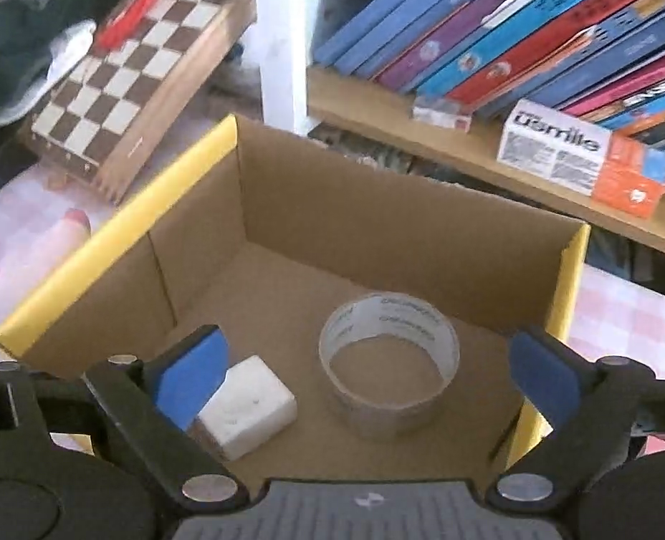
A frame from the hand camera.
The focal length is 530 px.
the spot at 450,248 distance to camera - 32.7 centimeters
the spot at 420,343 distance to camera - 35.1 centimeters
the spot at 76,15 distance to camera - 51.6 centimeters
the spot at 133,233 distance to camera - 28.9 centimeters
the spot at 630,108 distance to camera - 38.8 centimeters
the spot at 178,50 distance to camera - 44.3 centimeters
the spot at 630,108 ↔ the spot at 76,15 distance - 58.9 centimeters
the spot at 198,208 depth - 34.3 centimeters
